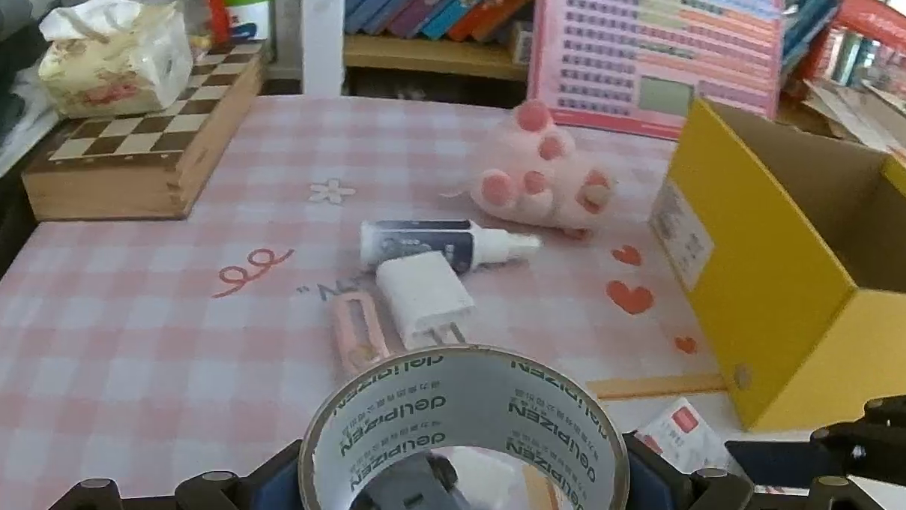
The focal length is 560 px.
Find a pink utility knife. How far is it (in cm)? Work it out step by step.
Location: (357, 334)
Edge pixels: (334, 339), (380, 323)
Size in pixels = sqrt((380 - 334)^2 + (339 - 323)^2) = 49 px
True size: about 2.7 cm
Distance from the camera = focal length * true size / size in pixels = 560 * 2.7 / 49 = 30.9 cm
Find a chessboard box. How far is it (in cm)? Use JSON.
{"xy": [144, 154], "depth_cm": 34.5}
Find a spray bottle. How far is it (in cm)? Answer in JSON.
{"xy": [436, 244], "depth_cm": 34.3}
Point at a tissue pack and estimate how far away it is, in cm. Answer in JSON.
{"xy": [118, 56], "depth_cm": 34.0}
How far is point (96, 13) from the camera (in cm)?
34.3
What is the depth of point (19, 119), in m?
0.357
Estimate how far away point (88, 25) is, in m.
0.339
